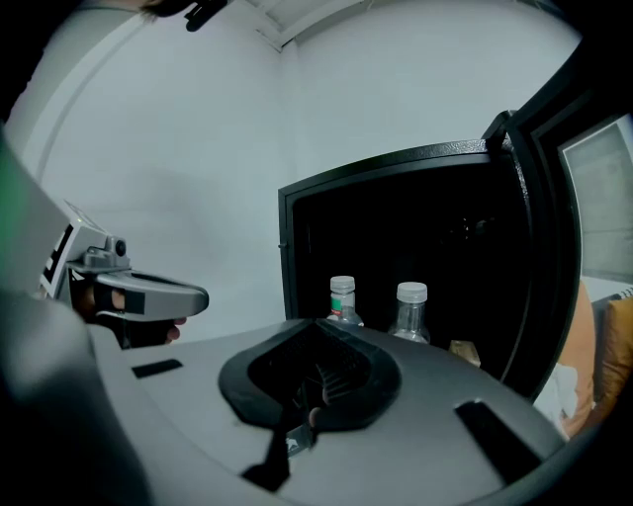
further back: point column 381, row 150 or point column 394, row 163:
point column 381, row 150
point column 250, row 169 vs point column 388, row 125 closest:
point column 388, row 125
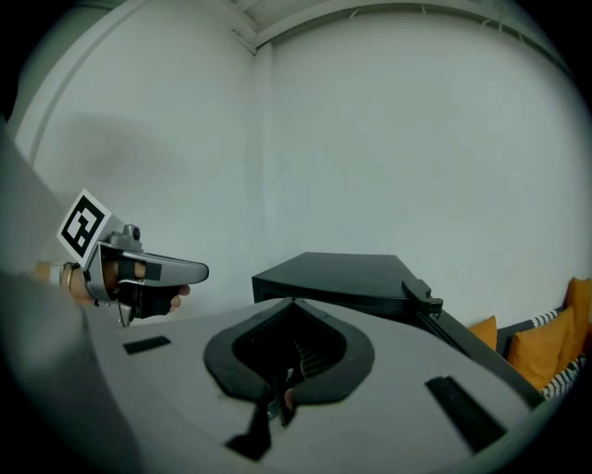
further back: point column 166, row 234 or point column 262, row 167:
point column 262, row 167
